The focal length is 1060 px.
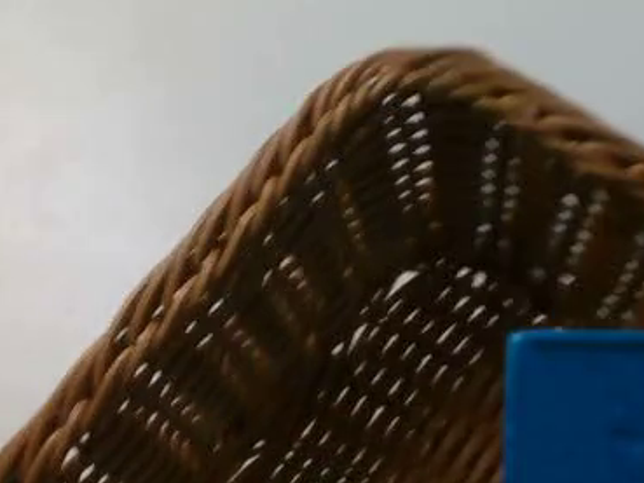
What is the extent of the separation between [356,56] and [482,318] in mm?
190

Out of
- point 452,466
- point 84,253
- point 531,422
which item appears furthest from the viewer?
point 84,253

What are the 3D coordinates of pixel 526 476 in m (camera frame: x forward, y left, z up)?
(0.111, -0.021, -0.025)

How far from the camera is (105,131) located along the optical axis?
538mm

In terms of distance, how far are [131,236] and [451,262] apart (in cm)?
16.3

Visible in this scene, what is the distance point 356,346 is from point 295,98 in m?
0.170

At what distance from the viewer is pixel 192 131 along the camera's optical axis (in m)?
0.534

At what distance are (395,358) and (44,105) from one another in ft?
0.811

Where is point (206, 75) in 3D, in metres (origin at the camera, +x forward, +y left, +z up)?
(0.552, 0.059, 0.085)

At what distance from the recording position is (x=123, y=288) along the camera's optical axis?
1.606 ft

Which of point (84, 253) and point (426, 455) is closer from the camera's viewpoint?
point (426, 455)

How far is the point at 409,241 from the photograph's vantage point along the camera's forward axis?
1.341ft

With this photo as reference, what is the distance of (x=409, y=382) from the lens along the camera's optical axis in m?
0.407

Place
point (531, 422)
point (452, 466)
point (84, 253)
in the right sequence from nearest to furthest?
1. point (531, 422)
2. point (452, 466)
3. point (84, 253)

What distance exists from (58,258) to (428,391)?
19.7 centimetres

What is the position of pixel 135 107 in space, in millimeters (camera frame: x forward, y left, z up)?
(545, 95, 68)

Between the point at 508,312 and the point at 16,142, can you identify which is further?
the point at 16,142

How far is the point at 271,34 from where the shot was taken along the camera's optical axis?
0.563 meters

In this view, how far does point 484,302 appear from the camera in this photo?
419 millimetres

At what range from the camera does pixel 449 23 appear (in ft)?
1.824

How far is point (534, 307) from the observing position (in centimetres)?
41.3

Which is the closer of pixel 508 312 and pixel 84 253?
pixel 508 312

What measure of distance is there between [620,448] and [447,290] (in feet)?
1.033
